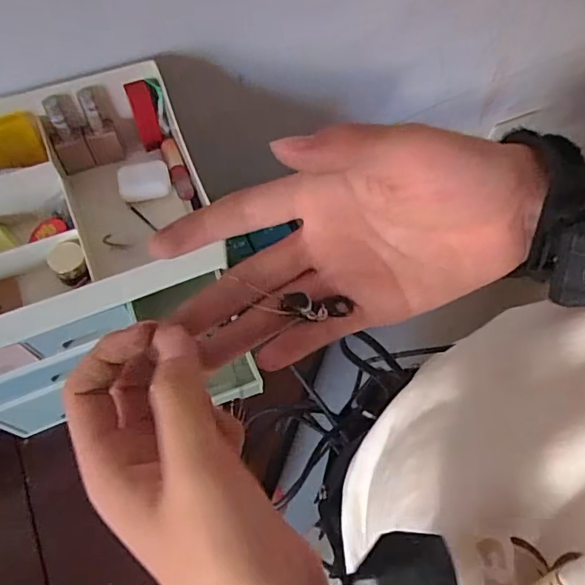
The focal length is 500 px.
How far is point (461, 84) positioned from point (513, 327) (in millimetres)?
590

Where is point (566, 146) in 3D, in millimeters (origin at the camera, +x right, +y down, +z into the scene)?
(128, -68, 237)

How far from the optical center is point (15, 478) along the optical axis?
667 mm

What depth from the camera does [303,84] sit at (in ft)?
2.018

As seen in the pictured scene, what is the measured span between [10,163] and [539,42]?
0.738m

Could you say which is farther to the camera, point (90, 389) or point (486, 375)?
point (486, 375)

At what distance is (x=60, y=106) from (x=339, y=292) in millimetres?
391

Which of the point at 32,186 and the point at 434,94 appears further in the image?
the point at 434,94

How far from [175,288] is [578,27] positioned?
2.402ft

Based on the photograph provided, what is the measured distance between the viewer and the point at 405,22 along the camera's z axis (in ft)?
1.948

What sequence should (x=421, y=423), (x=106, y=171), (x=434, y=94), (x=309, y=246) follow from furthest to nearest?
1. (x=434, y=94)
2. (x=106, y=171)
3. (x=421, y=423)
4. (x=309, y=246)

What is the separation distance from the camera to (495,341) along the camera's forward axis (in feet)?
0.960

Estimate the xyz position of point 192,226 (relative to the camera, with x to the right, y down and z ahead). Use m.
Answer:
(-0.043, -0.028, 0.215)

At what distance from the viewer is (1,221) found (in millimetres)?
504

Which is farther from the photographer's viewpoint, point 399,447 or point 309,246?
point 399,447

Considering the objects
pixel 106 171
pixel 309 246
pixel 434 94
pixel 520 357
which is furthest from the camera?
pixel 434 94

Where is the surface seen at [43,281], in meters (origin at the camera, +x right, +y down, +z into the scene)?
(-0.237, -0.011, 0.480)

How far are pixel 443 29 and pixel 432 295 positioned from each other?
53.4 centimetres

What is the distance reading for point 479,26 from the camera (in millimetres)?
664

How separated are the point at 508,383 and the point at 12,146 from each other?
0.483m

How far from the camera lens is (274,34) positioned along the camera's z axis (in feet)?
1.844

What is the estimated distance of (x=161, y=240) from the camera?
0.702 ft

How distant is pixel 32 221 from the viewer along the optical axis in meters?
0.516
